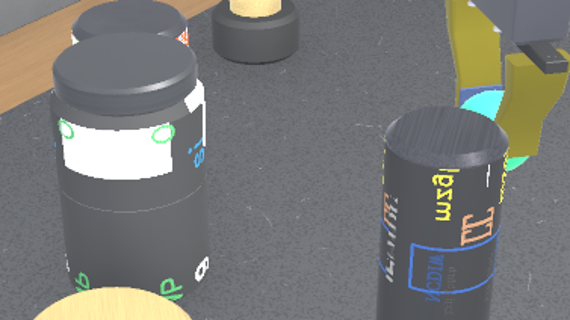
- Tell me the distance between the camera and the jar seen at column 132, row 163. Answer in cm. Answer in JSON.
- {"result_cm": 56.9}
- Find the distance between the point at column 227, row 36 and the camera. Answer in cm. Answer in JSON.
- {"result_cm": 88.4}
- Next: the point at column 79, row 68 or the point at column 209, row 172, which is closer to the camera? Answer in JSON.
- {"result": "point at column 79, row 68"}
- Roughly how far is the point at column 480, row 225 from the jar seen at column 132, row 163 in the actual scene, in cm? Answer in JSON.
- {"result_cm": 17.1}
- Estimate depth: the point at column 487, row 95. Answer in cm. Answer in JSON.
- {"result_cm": 60.3}
